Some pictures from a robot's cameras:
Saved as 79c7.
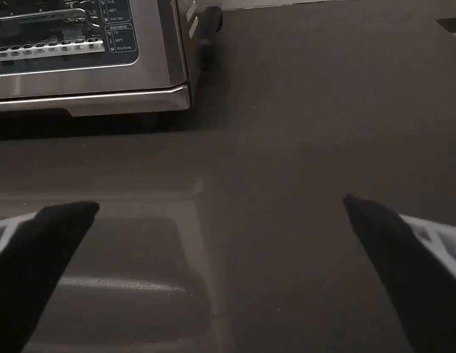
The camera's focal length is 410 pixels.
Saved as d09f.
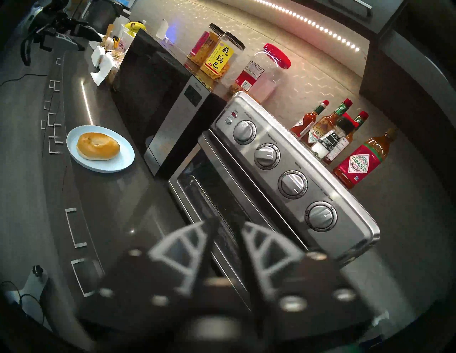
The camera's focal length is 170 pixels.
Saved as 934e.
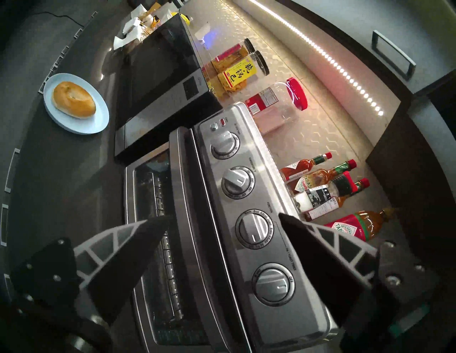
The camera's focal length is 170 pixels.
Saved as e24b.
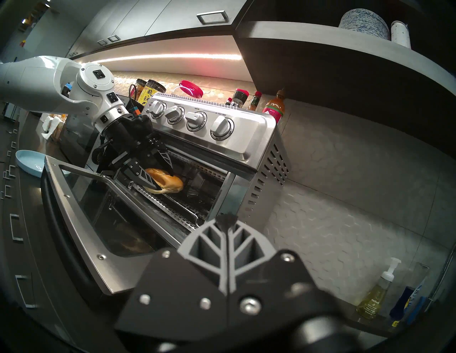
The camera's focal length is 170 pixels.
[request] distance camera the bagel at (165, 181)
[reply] 385 mm
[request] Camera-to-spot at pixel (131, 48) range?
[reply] 844 mm
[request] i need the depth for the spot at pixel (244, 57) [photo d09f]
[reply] 770 mm
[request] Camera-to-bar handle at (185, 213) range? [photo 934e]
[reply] 215 mm
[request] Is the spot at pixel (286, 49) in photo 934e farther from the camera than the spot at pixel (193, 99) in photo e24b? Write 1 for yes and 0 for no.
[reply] 1
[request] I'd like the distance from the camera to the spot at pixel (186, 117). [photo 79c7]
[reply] 371 mm
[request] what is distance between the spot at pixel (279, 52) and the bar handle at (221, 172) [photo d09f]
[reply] 514 mm
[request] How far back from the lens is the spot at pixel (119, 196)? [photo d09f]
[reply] 396 mm
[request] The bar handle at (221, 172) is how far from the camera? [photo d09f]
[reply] 320 mm
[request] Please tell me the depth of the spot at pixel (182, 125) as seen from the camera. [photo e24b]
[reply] 382 mm
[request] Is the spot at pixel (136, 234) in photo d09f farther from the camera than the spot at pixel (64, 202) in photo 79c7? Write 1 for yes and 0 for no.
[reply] 1
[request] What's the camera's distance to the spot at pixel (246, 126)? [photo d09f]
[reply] 337 mm
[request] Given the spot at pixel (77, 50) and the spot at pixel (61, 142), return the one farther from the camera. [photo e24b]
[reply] the spot at pixel (77, 50)
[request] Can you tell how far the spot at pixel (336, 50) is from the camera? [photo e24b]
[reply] 369 mm
